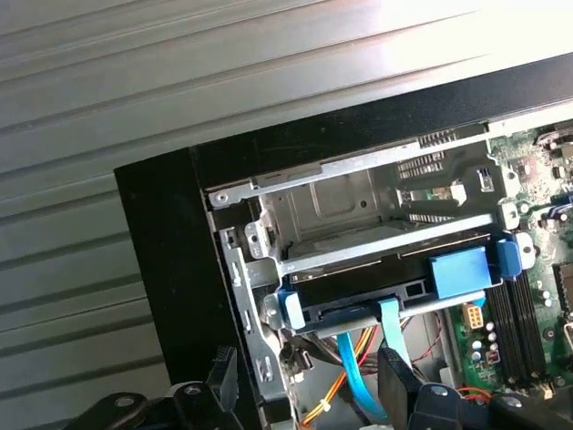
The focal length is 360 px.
Question: Is the spot at (351, 83) farther from the camera than the spot at (509, 73)?
Answer: yes

Question: Is the spot at (246, 208) farther from the camera than the spot at (300, 46)?
Answer: no

Question: So how far away from us is the spot at (155, 223) in this picture? Use centimeters.
Answer: 15.3 centimetres

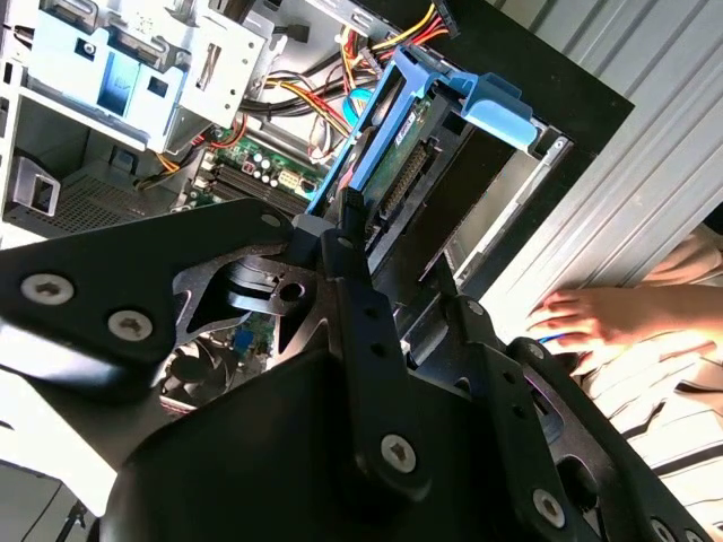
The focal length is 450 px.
Question: Is the spot at (680, 233) farther from the camera than the spot at (491, 256)?
Answer: yes

Question: Is the spot at (156, 264) farther from the camera than the spot at (297, 82)?
Answer: no

Question: So how far away from us is the spot at (497, 286) in this picture? Use centimeters.
Answer: 54.8 centimetres

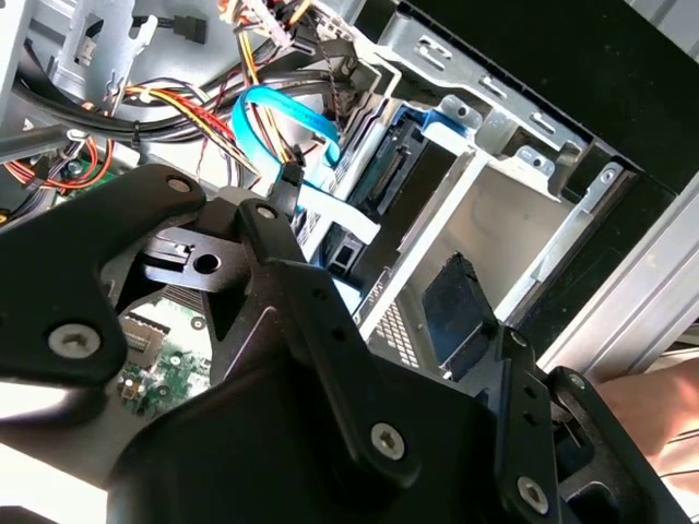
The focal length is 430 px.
Question: Is the spot at (262, 288) farther from the camera than the spot at (436, 147)?
Answer: no

Question: Is the spot at (188, 257) farther from the camera than the spot at (628, 44)?
Answer: no

Question: So how far away from us is the spot at (410, 404) in this picture? Use centimeters.
Answer: 8.2 centimetres

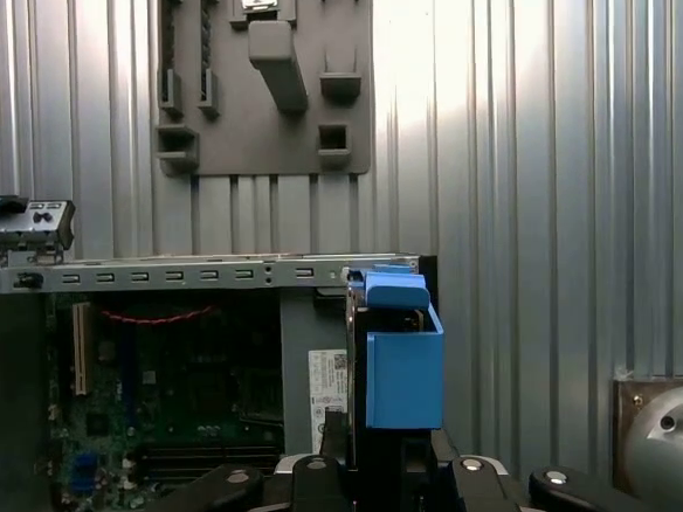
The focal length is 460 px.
Question: Is the spot at (247, 262) farther from the camera than the spot at (118, 209)?
Answer: no

Question: Is the spot at (376, 331) farther from the camera than the spot at (192, 376)?
Answer: no

Question: So how far away from us is the spot at (464, 396) in this picture? Use centimeters.
Answer: 46.2 centimetres

